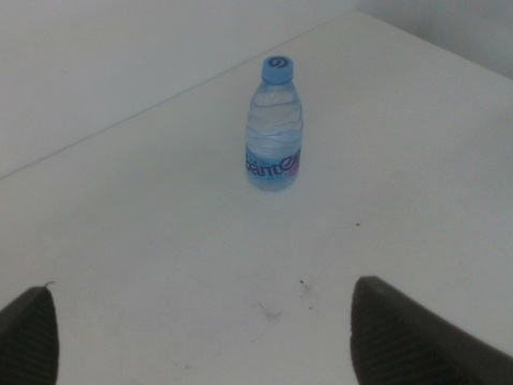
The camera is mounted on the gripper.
> If you rescaled a life-size picture of the bottle @ (276, 112) to the real size of the blue cap @ (278, 64), would it get bigger?
(A) yes (B) no
B
> Suppose the blue cap @ (278, 64) and the bottle @ (276, 112) traded containers that were each made to measure. Which would end up not fitting, the blue cap @ (278, 64) or the bottle @ (276, 112)?
(A) the bottle (B) the blue cap
A
